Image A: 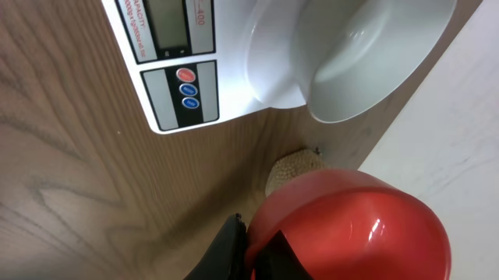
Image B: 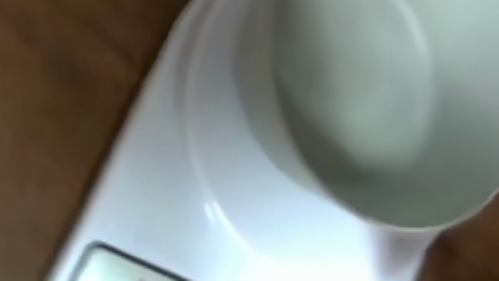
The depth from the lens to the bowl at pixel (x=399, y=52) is 252 mm.
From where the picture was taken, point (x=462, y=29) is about 240 mm away.
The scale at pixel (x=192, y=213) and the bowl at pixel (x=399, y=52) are 113 mm apart.
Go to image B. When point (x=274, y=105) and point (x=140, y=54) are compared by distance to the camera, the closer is point (x=274, y=105).
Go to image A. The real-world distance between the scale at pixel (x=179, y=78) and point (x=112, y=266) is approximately 421 mm.
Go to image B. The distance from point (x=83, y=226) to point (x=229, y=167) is 57 mm.
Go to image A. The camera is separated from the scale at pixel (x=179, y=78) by 192 mm.
